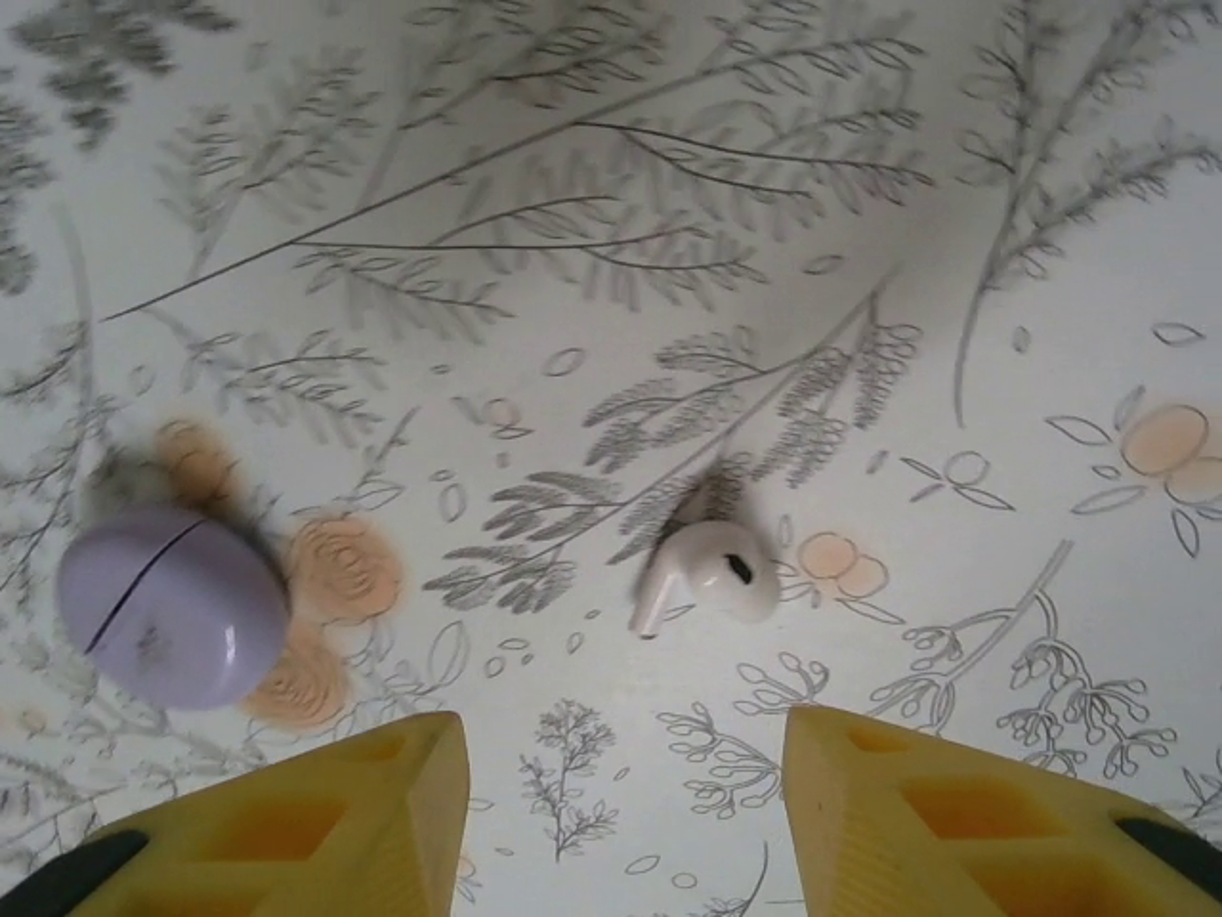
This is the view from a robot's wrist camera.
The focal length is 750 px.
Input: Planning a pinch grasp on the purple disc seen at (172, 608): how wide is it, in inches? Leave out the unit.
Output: 1.9
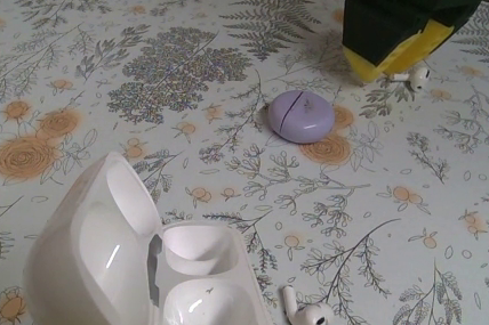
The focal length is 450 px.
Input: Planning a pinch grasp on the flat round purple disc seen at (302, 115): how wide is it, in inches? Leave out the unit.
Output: 2.0
